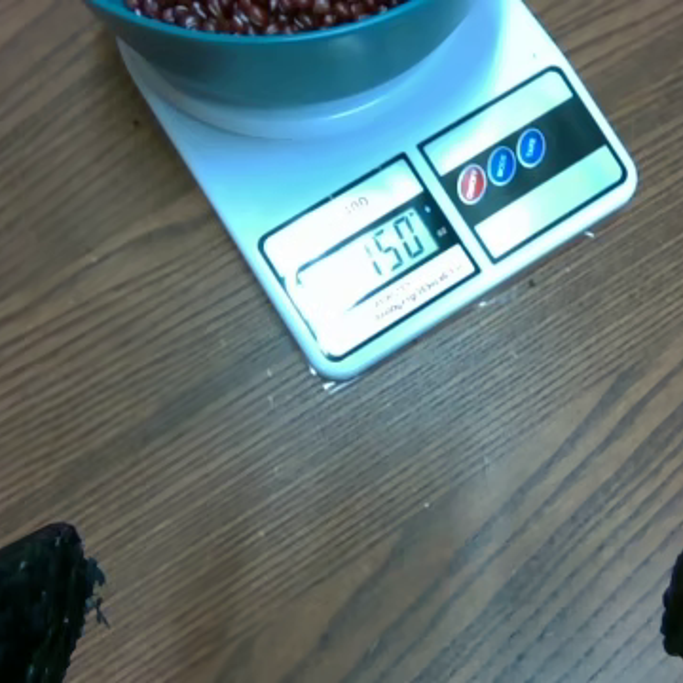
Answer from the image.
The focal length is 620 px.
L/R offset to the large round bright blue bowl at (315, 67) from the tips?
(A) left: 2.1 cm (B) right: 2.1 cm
(A)
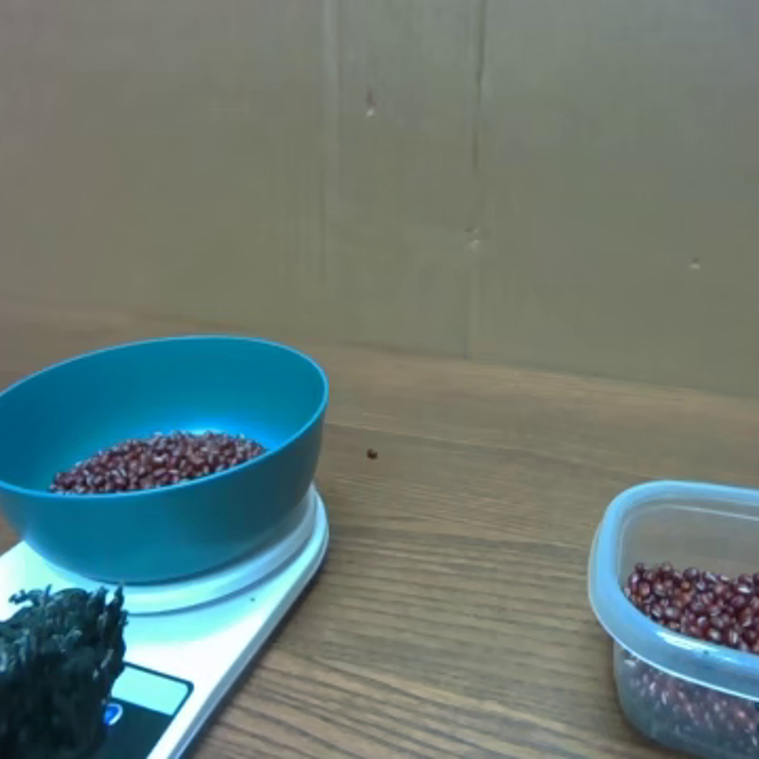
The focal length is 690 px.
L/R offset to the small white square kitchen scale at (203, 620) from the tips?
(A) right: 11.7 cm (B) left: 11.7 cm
(B)
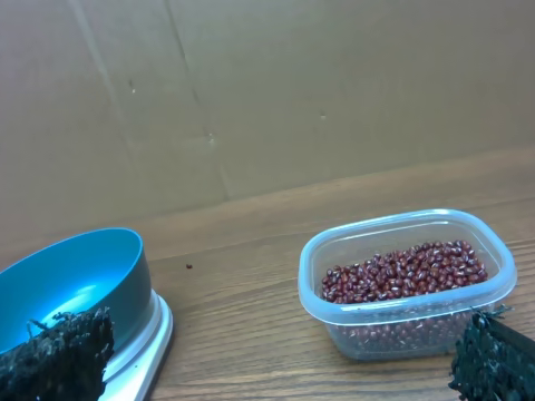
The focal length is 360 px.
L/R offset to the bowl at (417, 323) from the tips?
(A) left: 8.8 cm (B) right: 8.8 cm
(B)
